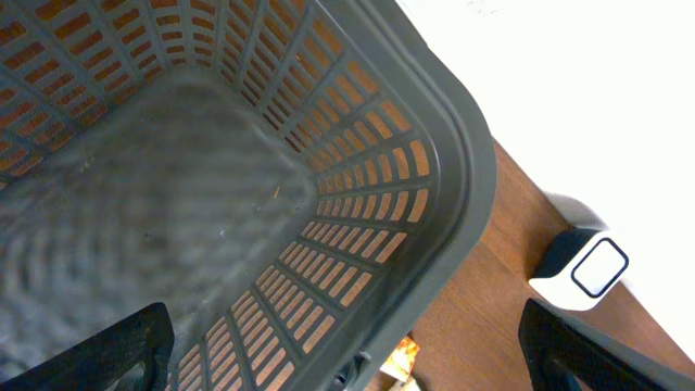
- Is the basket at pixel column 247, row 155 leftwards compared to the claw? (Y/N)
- Y.
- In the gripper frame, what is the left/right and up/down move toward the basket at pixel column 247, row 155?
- Left: 12.1 cm; down: 6.8 cm.
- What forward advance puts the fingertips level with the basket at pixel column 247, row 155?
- 32.5 cm.
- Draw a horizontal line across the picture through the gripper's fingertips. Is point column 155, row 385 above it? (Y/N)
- N.
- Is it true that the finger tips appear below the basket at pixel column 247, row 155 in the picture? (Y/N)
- Y.
